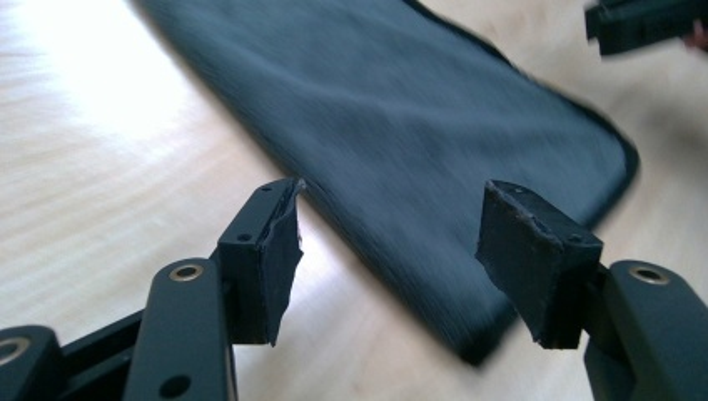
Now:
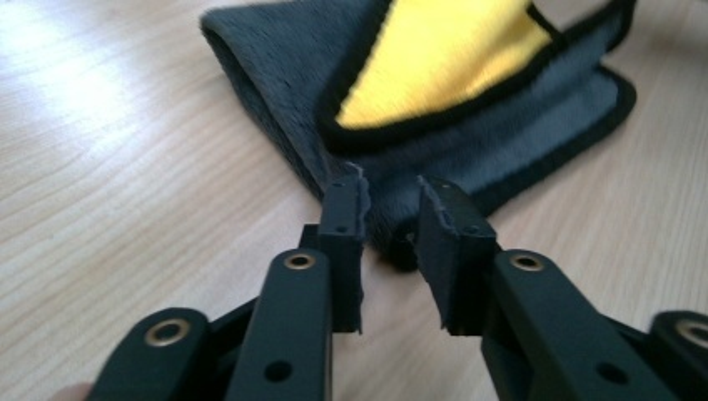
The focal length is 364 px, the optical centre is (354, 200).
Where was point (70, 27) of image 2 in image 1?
[138, 30]
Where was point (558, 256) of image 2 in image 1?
hidden
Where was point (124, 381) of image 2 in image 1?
on the gripper
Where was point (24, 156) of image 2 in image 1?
[85, 154]
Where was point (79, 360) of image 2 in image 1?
hidden
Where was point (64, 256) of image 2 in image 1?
[112, 259]
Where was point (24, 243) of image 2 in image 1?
[78, 240]
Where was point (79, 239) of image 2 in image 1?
[126, 244]
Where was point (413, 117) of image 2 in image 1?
moved
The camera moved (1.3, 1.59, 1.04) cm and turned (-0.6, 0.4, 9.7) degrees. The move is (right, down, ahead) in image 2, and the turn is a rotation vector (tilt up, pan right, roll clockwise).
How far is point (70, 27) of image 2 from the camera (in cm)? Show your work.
Match in image 1: (138, 30)
Lens distortion: small
Without the rotation = (138, 30) rotated by (0.6, -0.4, -9.7) degrees = (107, 64)
Shift in x = 107 - 70 = 37 px
Pixels from centre = 107 - 354 = -247 px
Depth = (focal length · move right - pixels from centre · move ahead) / shift = (364 · 1.3 - (-247) · 1.04) / 37 = (473.2 - (-256.88)) / 37 = 730.08 / 37 = 19.7 cm
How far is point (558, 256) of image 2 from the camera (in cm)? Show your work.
Match in image 1: hidden, so can't triangulate
Depth ≈ 14.3 cm
